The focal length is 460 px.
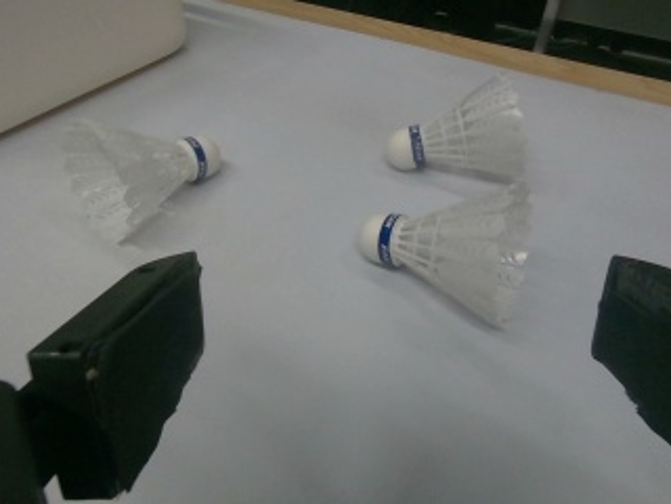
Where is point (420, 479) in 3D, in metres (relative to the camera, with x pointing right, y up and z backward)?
(0.032, -0.084, -0.167)

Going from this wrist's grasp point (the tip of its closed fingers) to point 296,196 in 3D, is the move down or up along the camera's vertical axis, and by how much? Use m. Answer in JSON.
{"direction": "up", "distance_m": 0.040}

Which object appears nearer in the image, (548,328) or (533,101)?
(548,328)

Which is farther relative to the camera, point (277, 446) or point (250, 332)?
point (250, 332)

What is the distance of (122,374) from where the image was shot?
66 millimetres

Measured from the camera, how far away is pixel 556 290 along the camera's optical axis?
226 mm

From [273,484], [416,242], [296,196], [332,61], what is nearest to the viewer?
[273,484]

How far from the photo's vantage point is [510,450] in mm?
174

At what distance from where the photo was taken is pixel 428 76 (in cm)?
38.3

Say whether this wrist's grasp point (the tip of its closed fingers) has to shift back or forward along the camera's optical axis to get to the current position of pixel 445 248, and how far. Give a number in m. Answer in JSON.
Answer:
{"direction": "forward", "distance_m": 0.086}

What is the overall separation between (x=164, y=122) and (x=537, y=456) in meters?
0.312

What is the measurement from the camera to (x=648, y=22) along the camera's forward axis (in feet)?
4.447

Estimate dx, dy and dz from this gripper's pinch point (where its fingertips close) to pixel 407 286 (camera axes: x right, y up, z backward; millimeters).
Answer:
(24, -11, -117)

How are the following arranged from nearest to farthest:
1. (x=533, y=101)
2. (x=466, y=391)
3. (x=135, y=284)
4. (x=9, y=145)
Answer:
(x=135, y=284), (x=466, y=391), (x=9, y=145), (x=533, y=101)

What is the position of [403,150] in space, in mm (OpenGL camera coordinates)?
(42, 62, -278)

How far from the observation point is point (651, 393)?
0.242 feet

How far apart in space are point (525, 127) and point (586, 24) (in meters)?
1.448

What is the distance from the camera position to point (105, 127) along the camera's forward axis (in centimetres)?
22.7

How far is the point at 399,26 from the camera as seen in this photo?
512 mm

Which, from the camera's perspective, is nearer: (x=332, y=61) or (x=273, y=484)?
(x=273, y=484)

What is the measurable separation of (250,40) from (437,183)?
26.1cm

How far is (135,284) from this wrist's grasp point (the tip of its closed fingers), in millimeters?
58

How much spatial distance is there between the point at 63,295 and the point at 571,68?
18.43 inches

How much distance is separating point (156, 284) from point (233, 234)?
0.594 ft

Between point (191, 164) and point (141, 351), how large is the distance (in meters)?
0.215

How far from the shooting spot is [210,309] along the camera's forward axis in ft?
0.726

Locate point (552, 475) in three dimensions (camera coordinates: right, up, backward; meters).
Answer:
(0.081, -0.084, -0.167)
